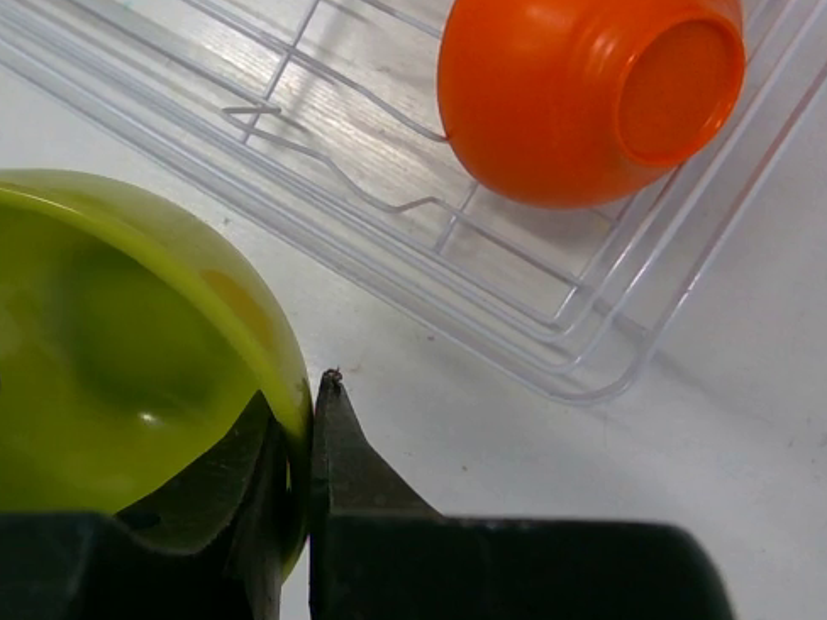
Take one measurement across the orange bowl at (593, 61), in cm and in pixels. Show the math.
Physical span ≈ 9.5 cm
Opposite edges: (439, 58), (744, 58)
Span in the image = 744 − 439 = 305 px
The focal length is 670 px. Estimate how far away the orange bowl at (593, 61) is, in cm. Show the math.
Depth = focal length × physical span ÷ span in the image = 670 × 9.5 ÷ 305 = 20.9 cm
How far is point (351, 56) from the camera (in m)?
0.331
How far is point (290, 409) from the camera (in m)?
0.118
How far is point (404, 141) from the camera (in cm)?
32.8
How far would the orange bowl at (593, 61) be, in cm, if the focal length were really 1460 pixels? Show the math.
Depth = focal length × physical span ÷ span in the image = 1460 × 9.5 ÷ 305 = 45.5 cm
